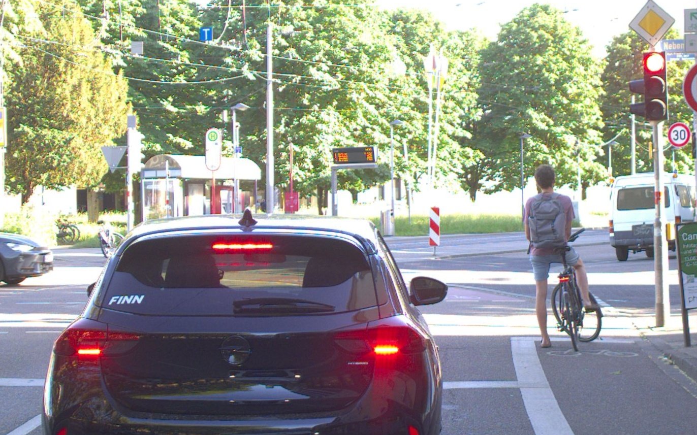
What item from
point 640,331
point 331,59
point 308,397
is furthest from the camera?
point 331,59

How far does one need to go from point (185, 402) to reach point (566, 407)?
6.31 m

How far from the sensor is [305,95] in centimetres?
7639

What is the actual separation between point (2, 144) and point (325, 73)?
20.7m

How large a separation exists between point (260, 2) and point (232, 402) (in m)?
68.0

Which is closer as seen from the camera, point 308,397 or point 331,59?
point 308,397

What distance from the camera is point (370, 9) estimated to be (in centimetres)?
7684

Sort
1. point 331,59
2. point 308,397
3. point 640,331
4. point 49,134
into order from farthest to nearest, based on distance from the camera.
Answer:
point 331,59, point 49,134, point 640,331, point 308,397

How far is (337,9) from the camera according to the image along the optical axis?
7615 centimetres

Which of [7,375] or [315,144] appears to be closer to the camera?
[7,375]

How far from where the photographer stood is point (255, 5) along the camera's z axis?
75.1 meters

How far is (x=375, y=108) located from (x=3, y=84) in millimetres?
20044

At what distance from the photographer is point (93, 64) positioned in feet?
207

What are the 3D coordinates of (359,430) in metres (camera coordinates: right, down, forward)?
(0.04, 0.85, 6.94)

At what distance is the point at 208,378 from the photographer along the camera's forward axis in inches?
275

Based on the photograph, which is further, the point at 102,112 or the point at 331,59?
the point at 331,59

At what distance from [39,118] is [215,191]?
7.06m

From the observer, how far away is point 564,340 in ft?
58.9

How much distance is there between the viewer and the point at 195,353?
22.8ft

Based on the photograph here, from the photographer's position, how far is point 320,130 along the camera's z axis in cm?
7621

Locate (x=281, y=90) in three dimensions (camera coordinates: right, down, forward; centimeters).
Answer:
(-285, -540, 7432)

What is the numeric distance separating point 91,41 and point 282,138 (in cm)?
1583

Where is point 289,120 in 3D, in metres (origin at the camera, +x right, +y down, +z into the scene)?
(-2.59, -4.24, 76.07)
